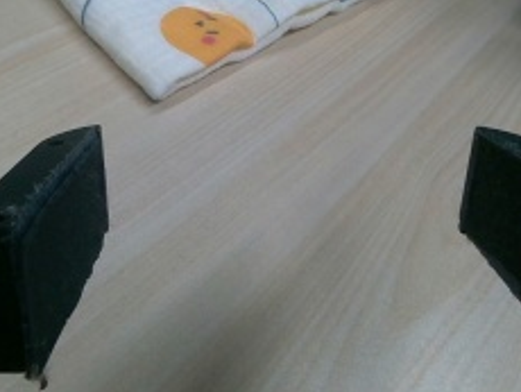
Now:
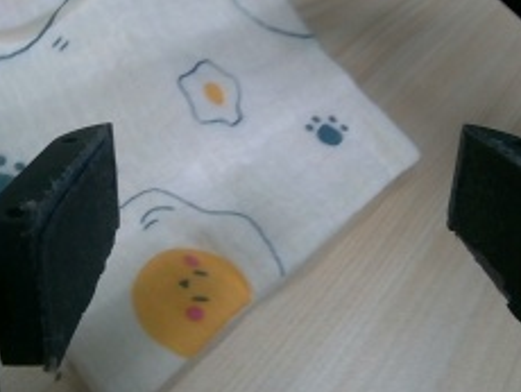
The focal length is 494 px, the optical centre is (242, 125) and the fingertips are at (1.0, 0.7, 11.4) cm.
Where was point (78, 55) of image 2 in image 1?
out of view
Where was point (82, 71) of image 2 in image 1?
out of view
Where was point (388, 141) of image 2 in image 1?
out of view
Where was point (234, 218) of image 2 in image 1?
out of view
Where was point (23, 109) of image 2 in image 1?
out of view
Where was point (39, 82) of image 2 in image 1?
out of view
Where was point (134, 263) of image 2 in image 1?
[161, 11]
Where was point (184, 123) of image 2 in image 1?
out of view
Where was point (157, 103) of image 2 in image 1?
out of view
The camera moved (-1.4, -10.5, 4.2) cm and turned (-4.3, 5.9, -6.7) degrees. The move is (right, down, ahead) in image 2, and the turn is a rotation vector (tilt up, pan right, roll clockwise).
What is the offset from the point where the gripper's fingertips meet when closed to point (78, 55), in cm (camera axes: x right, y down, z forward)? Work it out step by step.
In image 1: out of view, so can't triangulate
Depth by eye ~ 17.1 cm
Right of the camera = (x - centre x) * depth / focal length = (78 - 242) * 17.1 / 494 = -5.7 cm
Down from the camera = (y - centre y) * depth / focal length = (55 - 125) * 17.1 / 494 = -2.4 cm
Offset = (right, down, depth) - fingertips = (-5.7, -2.4, 17.1) - (1.0, 0.7, 11.4) = (-6.7, -3.1, 5.7) cm
Between the fingers? no
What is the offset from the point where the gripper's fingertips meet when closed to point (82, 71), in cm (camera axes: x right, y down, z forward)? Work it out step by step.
In image 1: out of view, so can't triangulate
Depth by eye ~ 16.9 cm
Right of the camera = (x - centre x) * depth / focal length = (82 - 242) * 16.9 / 494 = -5.5 cm
Down from the camera = (y - centre y) * depth / focal length = (71 - 125) * 16.9 / 494 = -1.8 cm
Offset = (right, down, depth) - fingertips = (-5.5, -1.8, 16.9) - (1.0, 0.7, 11.4) = (-6.5, -2.5, 5.5) cm
Between the fingers? no
